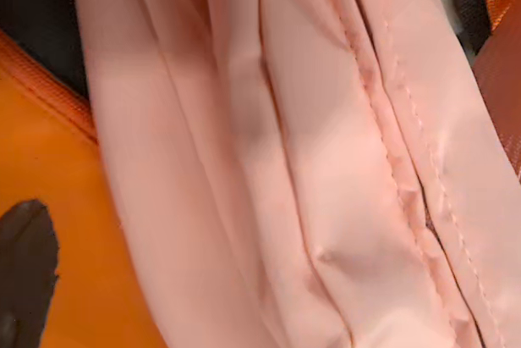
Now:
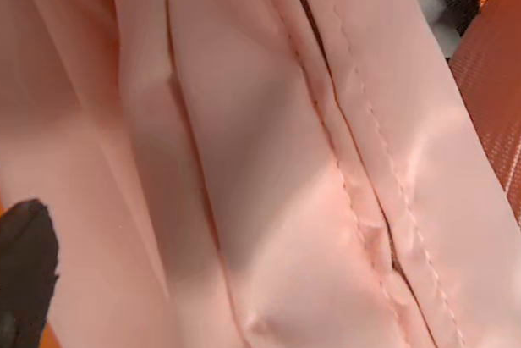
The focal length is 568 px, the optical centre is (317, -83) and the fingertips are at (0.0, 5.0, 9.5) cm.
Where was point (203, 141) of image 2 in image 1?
[283, 106]
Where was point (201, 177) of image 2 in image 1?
[282, 133]
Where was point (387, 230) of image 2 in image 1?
[422, 194]
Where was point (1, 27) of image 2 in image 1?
[118, 21]
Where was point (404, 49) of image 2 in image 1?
[436, 47]
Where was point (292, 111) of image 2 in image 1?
[348, 91]
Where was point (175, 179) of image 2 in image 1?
[262, 133]
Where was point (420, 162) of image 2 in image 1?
[448, 140]
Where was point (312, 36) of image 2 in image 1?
[365, 33]
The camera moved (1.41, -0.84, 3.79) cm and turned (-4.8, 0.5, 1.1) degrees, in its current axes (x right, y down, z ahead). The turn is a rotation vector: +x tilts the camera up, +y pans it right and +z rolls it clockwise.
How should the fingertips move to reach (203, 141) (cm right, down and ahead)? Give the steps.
In image 1: (283, 106)
Lens distortion: small
Without the rotation = (283, 106) rotated by (4.8, -0.5, -1.1) degrees = (282, 55)
Parallax in y = 55 - 141 = -86 px
Pixels from centre = 55 - (-83) = 138 px
Depth = (focal length · move down - pixels from centre · move ahead) / parallax = (568 · (-0.84) - 138 · 3.79) / (-86) = (-477.12 - 523.02) / (-86) = -1000.14 / (-86) = 11.6 cm
Right of the camera ≈ -2.3 cm
Down from the camera ≈ 4.3 cm
From the fingertips = (right, down, depth) - fingertips = (-2.3, 4.3, 11.6) - (0.0, 5.0, 9.5) = (-2.3, -0.7, 2.1) cm
Between the fingers? no
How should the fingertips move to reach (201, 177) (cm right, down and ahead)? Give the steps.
In image 1: (282, 133)
Lens distortion: small
Without the rotation = (282, 133) rotated by (4.8, -0.5, -1.1) degrees = (282, 81)
Parallax in y = 81 - 177 = -96 px
Pixels from centre = 81 - (-83) = 164 px
Depth = (focal length · move down - pixels from centre · move ahead) / parallax = (568 · (-0.84) - 164 · 3.79) / (-96) = (-477.12 - 621.56) / (-96) = -1098.68 / (-96) = 11.4 cm
Right of the camera ≈ -2.3 cm
Down from the camera ≈ 4.9 cm
From the fingertips = (right, down, depth) - fingertips = (-2.3, 4.9, 11.4) - (0.0, 5.0, 9.5) = (-2.3, -0.1, 1.9) cm
Between the fingers? no
